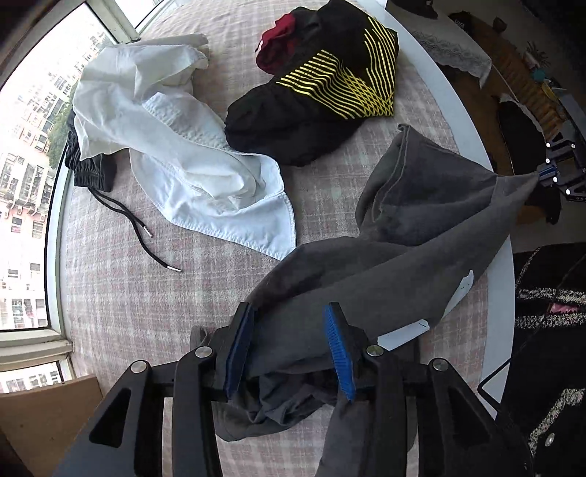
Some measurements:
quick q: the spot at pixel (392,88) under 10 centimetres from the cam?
nope
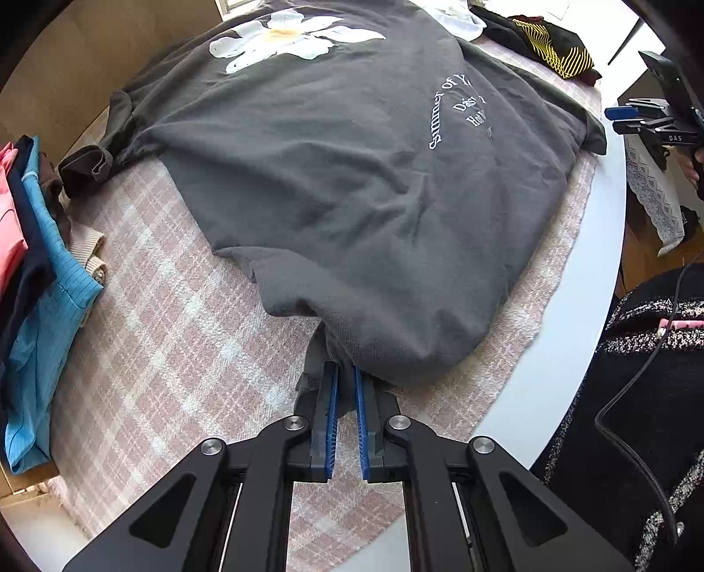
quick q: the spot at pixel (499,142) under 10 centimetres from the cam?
nope
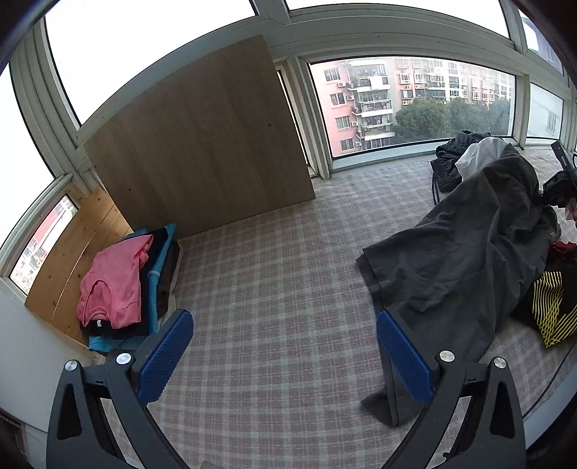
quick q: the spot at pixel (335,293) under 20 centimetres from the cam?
nope
